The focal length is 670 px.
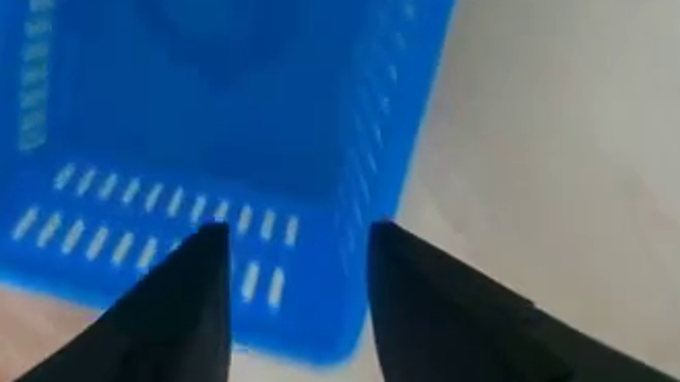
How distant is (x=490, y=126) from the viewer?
19.9 cm

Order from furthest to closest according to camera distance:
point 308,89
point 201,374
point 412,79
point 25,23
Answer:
point 308,89
point 25,23
point 412,79
point 201,374

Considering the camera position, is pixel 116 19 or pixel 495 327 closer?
pixel 495 327

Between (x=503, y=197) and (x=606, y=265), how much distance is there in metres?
0.038

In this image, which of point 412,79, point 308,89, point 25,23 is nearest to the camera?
point 412,79

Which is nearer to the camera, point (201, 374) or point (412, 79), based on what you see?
point (201, 374)

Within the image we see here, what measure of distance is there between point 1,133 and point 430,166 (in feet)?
0.405

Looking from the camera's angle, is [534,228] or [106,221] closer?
[106,221]

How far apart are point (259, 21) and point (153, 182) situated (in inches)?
2.31

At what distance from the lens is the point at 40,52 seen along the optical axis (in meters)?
0.183

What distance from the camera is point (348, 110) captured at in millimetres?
197

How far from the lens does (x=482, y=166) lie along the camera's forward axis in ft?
0.673

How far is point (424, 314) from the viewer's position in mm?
90

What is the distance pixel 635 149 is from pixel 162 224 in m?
0.133

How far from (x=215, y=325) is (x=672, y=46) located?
0.157m

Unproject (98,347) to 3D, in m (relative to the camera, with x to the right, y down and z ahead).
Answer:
(-0.023, 0.015, 0.063)

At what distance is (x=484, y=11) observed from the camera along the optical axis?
0.608 feet

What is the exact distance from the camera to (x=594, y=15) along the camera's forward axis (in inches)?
7.25

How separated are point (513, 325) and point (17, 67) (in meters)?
0.152

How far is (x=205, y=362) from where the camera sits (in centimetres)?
7.3

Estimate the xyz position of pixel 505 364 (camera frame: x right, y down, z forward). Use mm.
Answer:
(16, 17, 70)

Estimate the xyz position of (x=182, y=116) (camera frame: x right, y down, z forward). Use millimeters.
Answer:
(-48, -23, 201)

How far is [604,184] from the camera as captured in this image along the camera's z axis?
205mm
